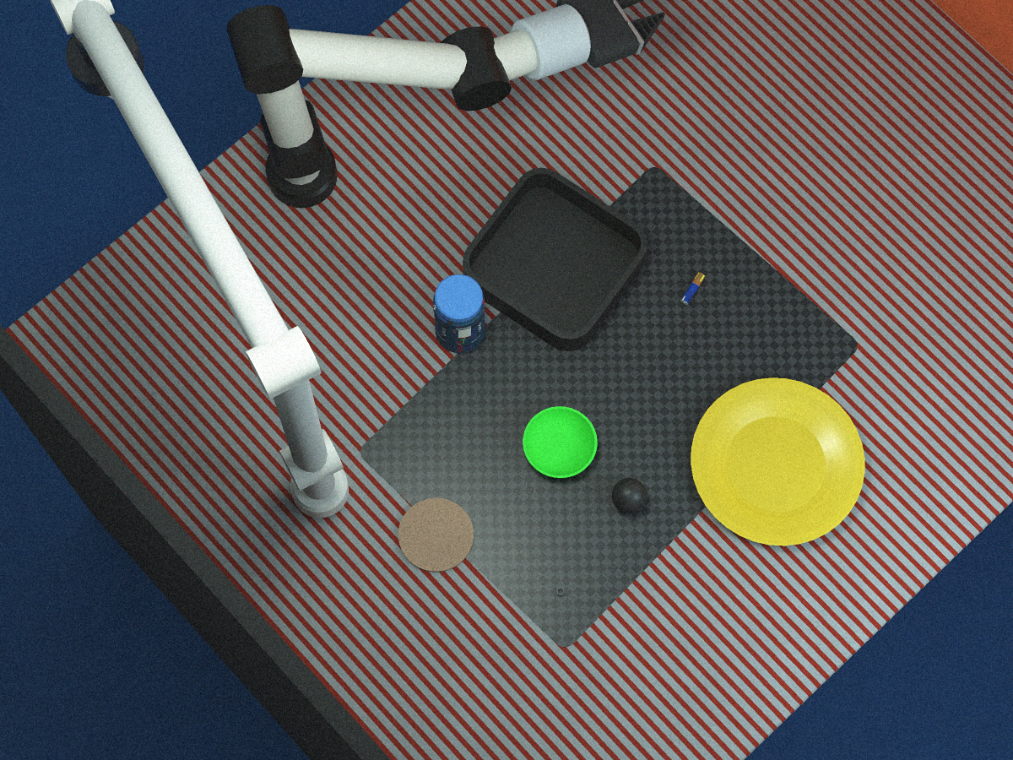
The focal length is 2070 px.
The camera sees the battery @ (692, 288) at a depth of 8.5 ft.
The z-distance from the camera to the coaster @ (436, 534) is 8.2 ft.
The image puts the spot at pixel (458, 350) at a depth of 8.4 ft.
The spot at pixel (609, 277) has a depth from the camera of 8.6 ft.
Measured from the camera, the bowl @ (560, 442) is 8.3 ft away.
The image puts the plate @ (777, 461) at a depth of 8.3 ft.
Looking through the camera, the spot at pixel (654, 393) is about 8.4 ft away.
